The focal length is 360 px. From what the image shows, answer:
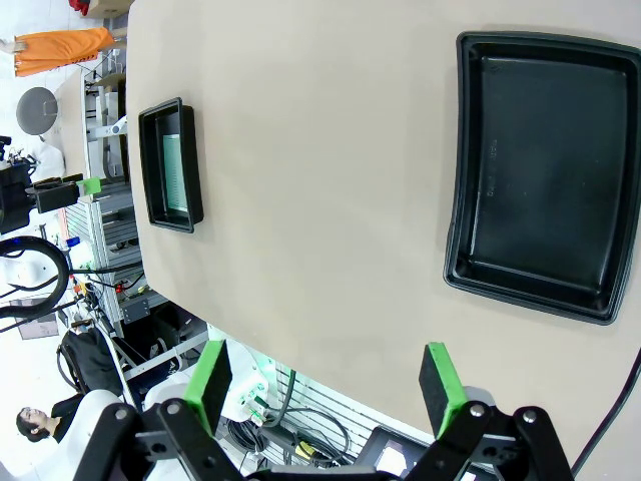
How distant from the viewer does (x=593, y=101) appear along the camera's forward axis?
0.183 metres

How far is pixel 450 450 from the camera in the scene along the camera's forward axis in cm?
8.0

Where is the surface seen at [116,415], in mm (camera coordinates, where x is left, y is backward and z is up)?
(64, -91, -52)

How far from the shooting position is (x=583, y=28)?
0.168m

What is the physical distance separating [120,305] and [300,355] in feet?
5.004

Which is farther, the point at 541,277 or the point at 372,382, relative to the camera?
the point at 372,382

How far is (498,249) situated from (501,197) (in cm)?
4.1

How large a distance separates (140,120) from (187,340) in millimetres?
1776

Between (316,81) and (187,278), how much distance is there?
1.316ft

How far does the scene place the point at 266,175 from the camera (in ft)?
1.305

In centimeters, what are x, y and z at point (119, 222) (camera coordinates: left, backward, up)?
(124.7, -198.0, 16.0)

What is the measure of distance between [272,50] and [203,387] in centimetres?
35.1

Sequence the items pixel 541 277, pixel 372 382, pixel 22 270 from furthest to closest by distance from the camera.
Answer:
pixel 22 270
pixel 372 382
pixel 541 277

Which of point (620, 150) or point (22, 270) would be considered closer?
point (620, 150)

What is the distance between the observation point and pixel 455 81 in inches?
9.67

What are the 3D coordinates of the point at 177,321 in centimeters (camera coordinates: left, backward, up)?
(97.3, -227.7, -49.3)

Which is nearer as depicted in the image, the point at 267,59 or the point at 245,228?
the point at 267,59

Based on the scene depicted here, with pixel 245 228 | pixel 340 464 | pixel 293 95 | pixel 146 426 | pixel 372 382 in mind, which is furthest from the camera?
pixel 340 464

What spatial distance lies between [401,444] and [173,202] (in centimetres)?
55.7

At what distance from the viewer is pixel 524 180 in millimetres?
234

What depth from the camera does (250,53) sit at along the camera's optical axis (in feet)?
1.193

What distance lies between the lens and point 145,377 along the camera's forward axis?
1.821m

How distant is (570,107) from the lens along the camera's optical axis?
0.196 meters
